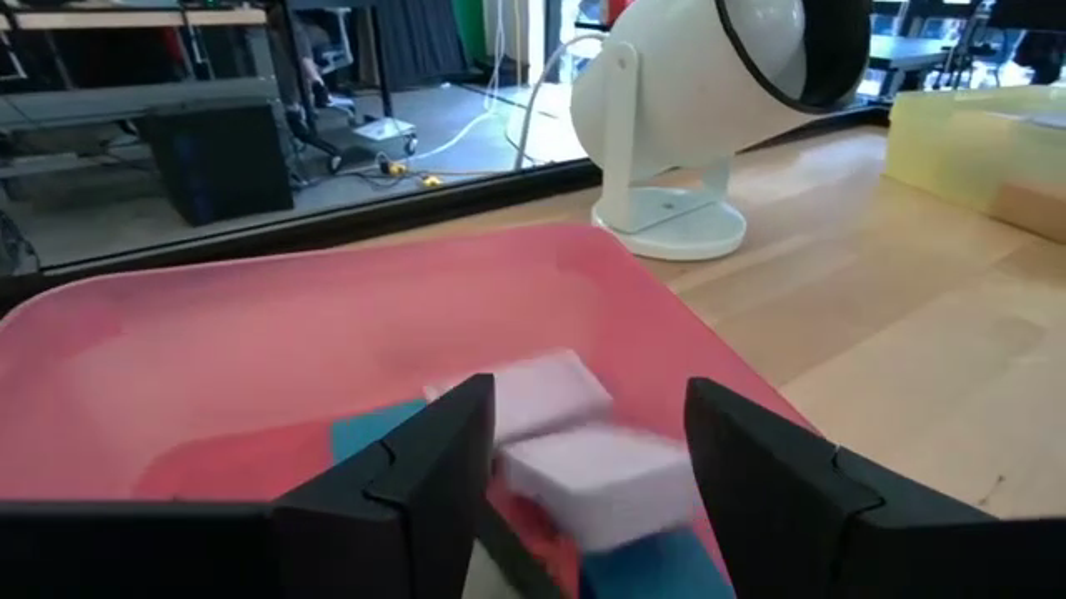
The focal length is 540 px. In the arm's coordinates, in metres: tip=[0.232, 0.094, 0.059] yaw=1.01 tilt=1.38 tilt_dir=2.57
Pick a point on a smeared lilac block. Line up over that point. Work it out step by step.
Smeared lilac block: at (553, 396)
Where the gripper would land: (575, 492)
Error right in the picture ≈ -0.004 m
Error up in the picture ≈ 0.044 m
Picture right, in the arm's axes = (cos(yaw), sin(yaw)) = (cos(1.01), sin(1.01)) = (0.532, 0.847)
Picture up, in the arm's axes = (-sin(yaw), cos(yaw)) = (-0.847, 0.532)
Move = error right × picture right + error up × picture up = -0.004 × (0.532, 0.847) + 0.044 × (-0.847, 0.532) = (-0.039, 0.020) m
New position = tip + move = (0.232, 0.094) + (-0.039, 0.020) = (0.193, 0.114) m
Length of the move = √((-0.039)² + 0.020²) = 0.044 m
Lined up already (within 0.02 m)? 0.044 ≥ 0.02, so no
